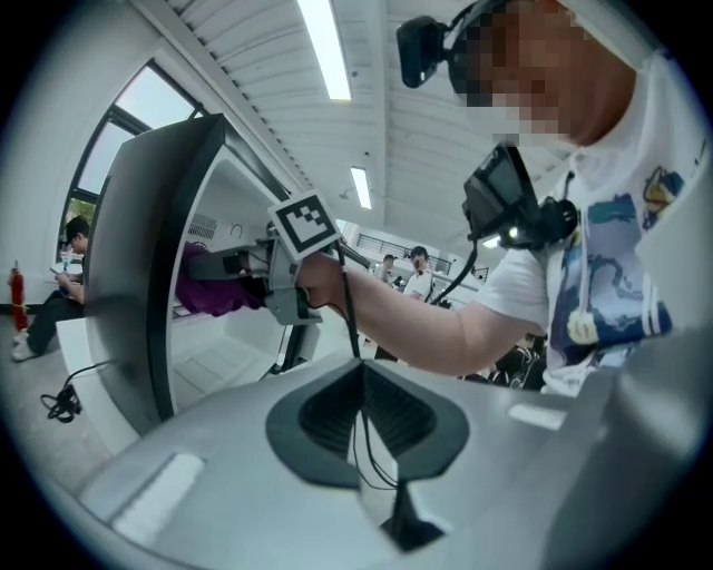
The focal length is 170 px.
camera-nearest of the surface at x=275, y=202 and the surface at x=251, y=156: the surface at x=251, y=156
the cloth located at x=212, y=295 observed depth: 15.4 centimeters
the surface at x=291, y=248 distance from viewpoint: 16.1 centimeters
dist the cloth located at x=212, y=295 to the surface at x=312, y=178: 369.6 centimeters
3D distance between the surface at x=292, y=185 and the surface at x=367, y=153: 195.3 centimeters
